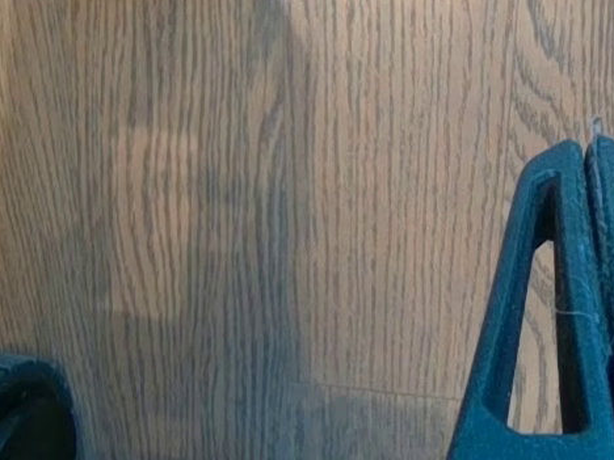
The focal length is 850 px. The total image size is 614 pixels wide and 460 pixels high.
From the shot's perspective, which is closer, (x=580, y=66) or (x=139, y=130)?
(x=580, y=66)

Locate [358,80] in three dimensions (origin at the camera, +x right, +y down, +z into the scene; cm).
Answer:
(3.0, -8.2, 46.9)

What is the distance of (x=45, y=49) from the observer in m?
0.525

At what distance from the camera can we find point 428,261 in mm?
489

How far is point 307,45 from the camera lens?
47.3 centimetres

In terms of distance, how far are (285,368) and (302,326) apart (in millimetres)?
32

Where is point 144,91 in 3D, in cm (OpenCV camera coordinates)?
(-8.7, -7.9, 51.3)

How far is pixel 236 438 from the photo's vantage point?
0.572m

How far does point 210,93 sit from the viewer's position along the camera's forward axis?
1.642 feet

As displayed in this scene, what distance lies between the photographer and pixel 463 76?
1.470 feet

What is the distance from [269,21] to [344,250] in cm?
13.6

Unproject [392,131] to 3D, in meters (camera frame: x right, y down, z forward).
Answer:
(0.049, -0.054, 0.472)

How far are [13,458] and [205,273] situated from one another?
5.70 inches

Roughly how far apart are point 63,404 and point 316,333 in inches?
6.92

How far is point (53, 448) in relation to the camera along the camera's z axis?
0.578m

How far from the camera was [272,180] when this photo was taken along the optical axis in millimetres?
506

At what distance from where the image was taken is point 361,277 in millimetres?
507

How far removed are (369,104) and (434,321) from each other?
0.439 feet

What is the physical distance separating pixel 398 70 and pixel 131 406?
285mm
